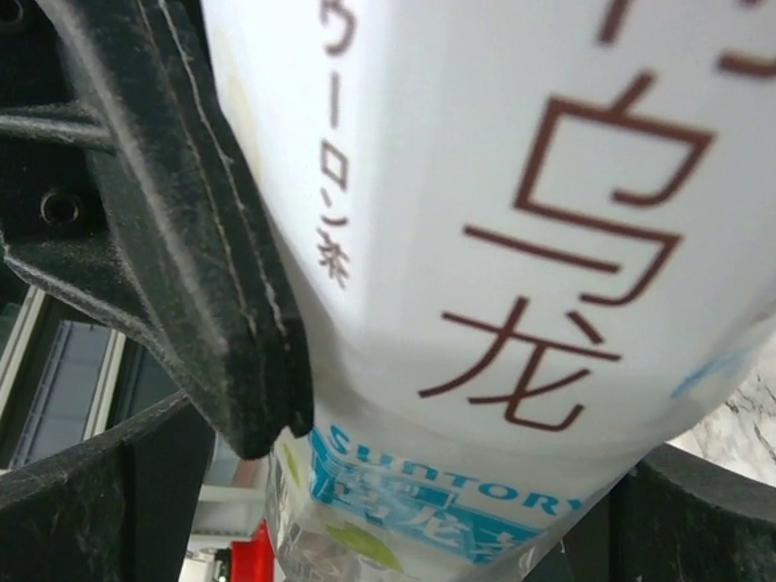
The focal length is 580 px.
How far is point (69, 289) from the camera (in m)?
0.081
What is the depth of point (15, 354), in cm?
208.5
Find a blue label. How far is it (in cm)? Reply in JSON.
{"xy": [403, 501], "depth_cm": 6.9}
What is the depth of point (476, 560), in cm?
7.8
